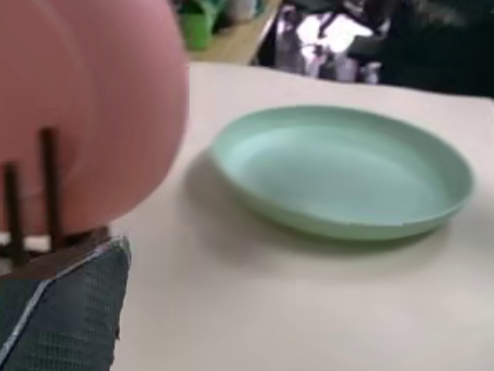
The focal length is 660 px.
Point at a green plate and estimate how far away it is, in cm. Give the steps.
Position in the image: (335, 173)
Opposite edges: (212, 152), (470, 195)
Size in the image = sqrt((470 - 212)^2 + (195 - 152)^2) = 262 px
Physical size ≈ 18.7 cm
Depth = focal length * physical size / size in the image = 660 * 18.7 / 262 = 47.1 cm
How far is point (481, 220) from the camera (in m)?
0.467
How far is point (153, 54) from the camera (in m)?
0.299
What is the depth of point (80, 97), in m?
0.296
